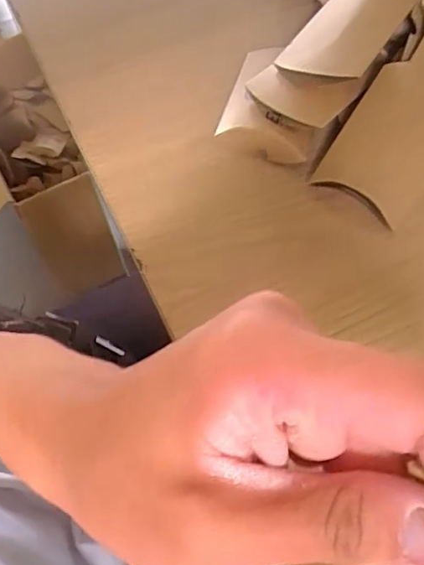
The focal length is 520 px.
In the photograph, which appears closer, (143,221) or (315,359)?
(315,359)

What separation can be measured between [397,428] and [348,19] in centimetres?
28.7

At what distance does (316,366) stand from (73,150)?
0.877 meters

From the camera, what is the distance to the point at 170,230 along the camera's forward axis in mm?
299

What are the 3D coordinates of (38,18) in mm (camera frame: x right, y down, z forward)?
(-129, -195, 388)

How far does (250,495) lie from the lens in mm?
120

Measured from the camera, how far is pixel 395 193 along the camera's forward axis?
29.1 cm

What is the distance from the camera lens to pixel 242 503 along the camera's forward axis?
0.119 meters

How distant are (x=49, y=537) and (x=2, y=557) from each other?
5.8cm

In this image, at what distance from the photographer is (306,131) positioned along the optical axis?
313 mm

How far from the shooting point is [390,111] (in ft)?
0.966

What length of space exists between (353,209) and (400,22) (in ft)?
0.396

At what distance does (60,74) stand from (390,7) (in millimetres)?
217

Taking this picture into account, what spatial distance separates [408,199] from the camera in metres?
0.291

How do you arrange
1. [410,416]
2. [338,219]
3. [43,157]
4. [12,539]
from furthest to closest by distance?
[43,157] > [12,539] > [338,219] > [410,416]

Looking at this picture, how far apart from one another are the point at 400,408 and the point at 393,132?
22.1cm

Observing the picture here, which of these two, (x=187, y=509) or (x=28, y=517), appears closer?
(x=187, y=509)

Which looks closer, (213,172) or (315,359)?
(315,359)

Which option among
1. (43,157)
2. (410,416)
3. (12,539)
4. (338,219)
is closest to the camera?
(410,416)

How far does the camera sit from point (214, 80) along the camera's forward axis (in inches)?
14.08

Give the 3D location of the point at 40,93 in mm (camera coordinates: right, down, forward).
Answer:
(-336, -369, 1020)

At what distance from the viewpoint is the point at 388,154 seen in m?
0.292

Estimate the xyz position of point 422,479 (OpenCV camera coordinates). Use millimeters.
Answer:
(48, 45, 116)
